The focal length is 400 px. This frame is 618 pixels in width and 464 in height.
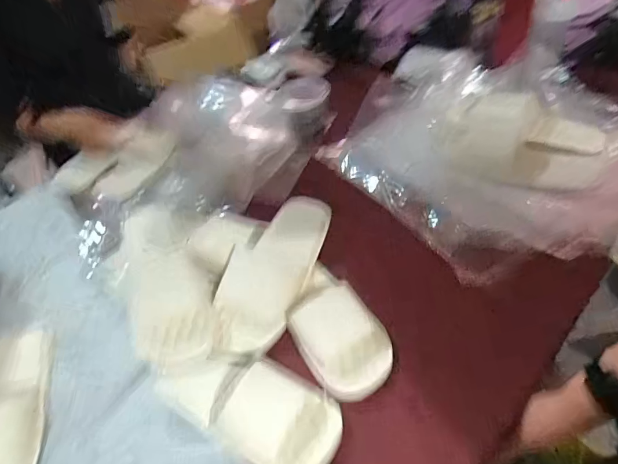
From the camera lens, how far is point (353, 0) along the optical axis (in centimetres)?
110.0

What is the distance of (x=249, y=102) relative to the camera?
3.423 ft

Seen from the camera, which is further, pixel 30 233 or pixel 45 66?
pixel 45 66

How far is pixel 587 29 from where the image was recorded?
35.51 inches

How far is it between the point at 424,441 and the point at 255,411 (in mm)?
197

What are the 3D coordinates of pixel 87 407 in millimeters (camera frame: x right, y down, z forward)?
(-285, 226, 521)

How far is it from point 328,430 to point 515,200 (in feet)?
1.529

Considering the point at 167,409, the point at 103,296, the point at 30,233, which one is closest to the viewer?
the point at 167,409

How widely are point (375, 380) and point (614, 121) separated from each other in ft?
2.245

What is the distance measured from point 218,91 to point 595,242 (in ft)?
2.891

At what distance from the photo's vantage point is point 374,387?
49.4 centimetres

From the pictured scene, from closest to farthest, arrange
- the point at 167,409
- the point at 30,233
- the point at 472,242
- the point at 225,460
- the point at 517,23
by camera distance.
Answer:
the point at 225,460 → the point at 167,409 → the point at 472,242 → the point at 30,233 → the point at 517,23

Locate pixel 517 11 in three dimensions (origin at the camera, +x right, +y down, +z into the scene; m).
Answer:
(0.543, -0.574, 1.054)

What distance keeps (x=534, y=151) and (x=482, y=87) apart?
0.209 meters

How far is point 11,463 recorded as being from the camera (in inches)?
18.46

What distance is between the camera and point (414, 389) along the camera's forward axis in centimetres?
51.1

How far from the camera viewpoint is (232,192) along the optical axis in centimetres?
79.3

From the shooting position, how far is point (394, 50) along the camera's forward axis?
3.940 feet

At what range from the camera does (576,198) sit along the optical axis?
2.064 ft

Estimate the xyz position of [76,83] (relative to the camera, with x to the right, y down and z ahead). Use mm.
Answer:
(-711, -455, 1240)

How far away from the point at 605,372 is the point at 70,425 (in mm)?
620

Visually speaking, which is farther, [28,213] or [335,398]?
[28,213]
